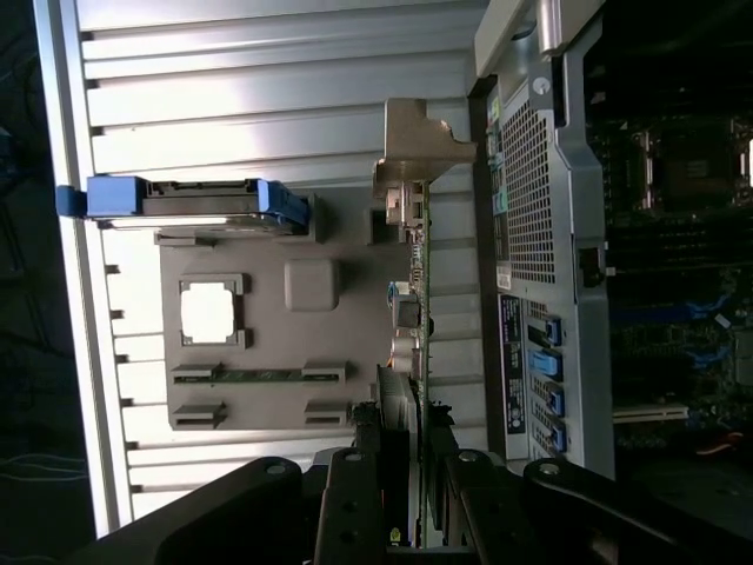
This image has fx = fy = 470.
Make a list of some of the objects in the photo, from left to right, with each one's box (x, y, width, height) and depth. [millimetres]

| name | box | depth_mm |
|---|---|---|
| metal computer case | [487, 21, 127, 455] | 258 |
| black computer motherboard | [586, 14, 167, 437] | 369 |

